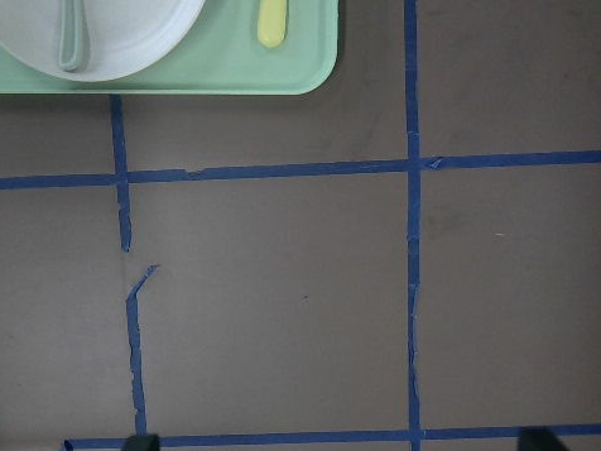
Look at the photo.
1. How far is point (24, 157) from where the picture was taken? (in centimetres) A rough figure will do. Digits only.
49
2. Estimate depth: point (519, 398). (in centimetres) A rough figure will do. Digits only.
52
3. Camera distance of point (461, 281)? (in centimetres) A rough figure will do. Digits only.
51
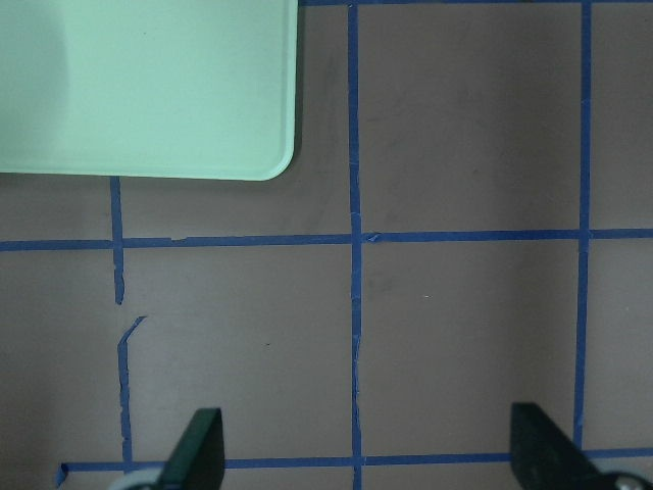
4. How far is point (64, 159) from where the picture was taken? (in centimetres) A rough figure will do. Digits only.
47
5. Estimate depth: point (628, 57). (in centimetres) A rough figure will do. Digits only.
48
6. Camera distance of point (128, 55)? (in centimetres) A rough figure will do. Digits only.
46
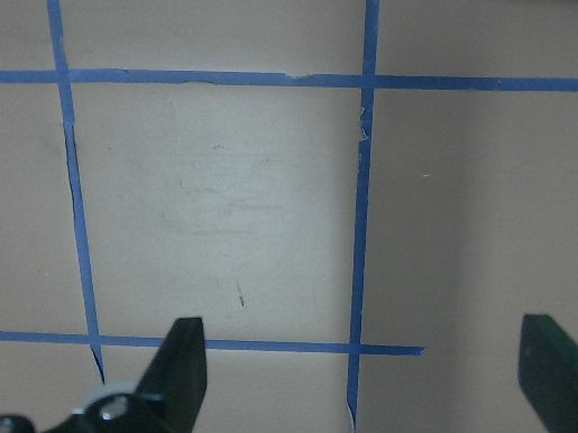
7. How far is point (112, 192) from where the picture was taken? (in centimetres) A rough figure will do. Digits only.
45
8. Estimate depth: point (495, 113). (in centimetres) A rough figure will do. Digits only.
40
9. Camera distance of point (352, 370)? (in centimetres) A rough figure will do. Digits only.
48
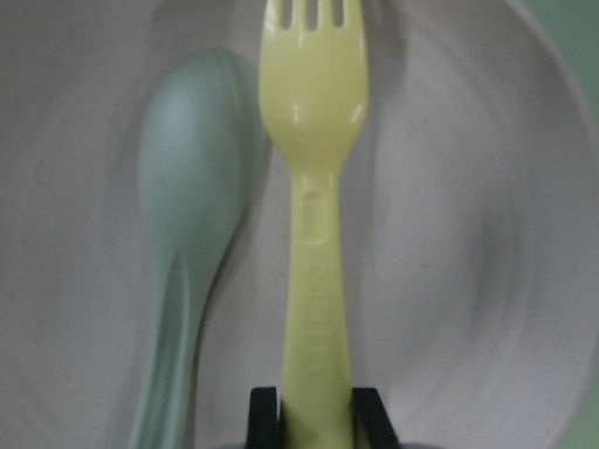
10. How far is point (351, 5) from where the picture was taken? (in centimetres) A rough figure will do. Digits only.
15
11. Estimate depth: point (286, 408). (in centimetres) A rough figure will do. Digits only.
15
12. Camera distance of point (157, 250)? (in centimetres) A rough figure will do. Digits only.
16
